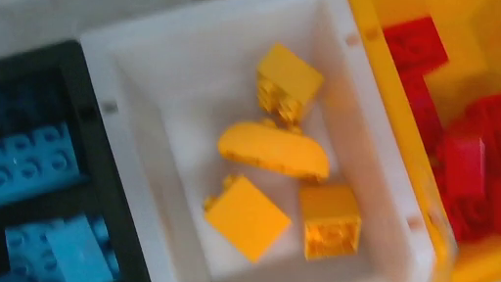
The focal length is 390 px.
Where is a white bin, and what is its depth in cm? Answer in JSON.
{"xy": [174, 72], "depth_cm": 20.5}
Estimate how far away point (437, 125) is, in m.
0.23
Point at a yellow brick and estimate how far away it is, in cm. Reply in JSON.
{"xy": [290, 84], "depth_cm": 20.3}
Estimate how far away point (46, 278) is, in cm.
20.6
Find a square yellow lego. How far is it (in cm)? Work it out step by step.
Position in the image: (242, 214)
Edges: (221, 194), (273, 242)
Span in the image = sqrt((273 - 221)**2 + (242 - 194)**2) = 71 px
Real span ~ 3.8 cm
Distance from the camera = focal length * real span / span in the image = 390 * 3.8 / 71 = 20.9 cm
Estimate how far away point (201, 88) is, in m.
0.23
